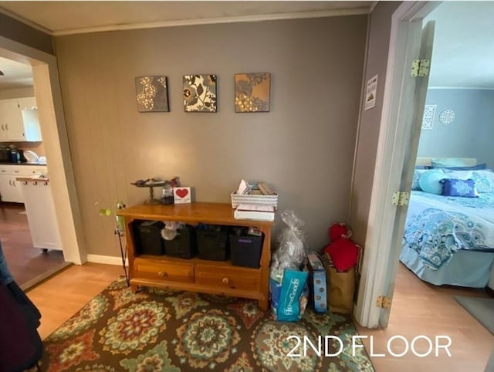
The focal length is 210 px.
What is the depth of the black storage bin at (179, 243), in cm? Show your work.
Endpoints: (184, 224), (184, 258)
Real span ≈ 28.4 cm
Span in the image = 258 - 224 = 34 px
Distance = focal length × real span / span in the image = 210 × 28.4 / 34 = 175.4 cm
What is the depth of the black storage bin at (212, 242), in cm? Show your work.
Endpoints: (212, 224), (212, 260)
Real span ≈ 28.9 cm
Span in the image = 260 - 224 = 36 px
Distance = focal length × real span / span in the image = 210 × 28.9 / 36 = 168.6 cm
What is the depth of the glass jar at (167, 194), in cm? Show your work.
Endpoints: (167, 184), (166, 204)
Real span ≈ 18.4 cm
Span in the image = √((167 - 166)² + (204 - 184)²) = 20 px
Distance = focal length × real span / span in the image = 210 × 18.4 / 20 = 193.2 cm
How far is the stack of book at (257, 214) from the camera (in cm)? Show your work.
Endpoints: (234, 211), (275, 213)
Real span ≈ 30.4 cm
Span in the image = √((275 - 234)² + (213 - 211)²) = 41 px
Distance = focal length × real span / span in the image = 210 × 30.4 / 41 = 155.7 cm
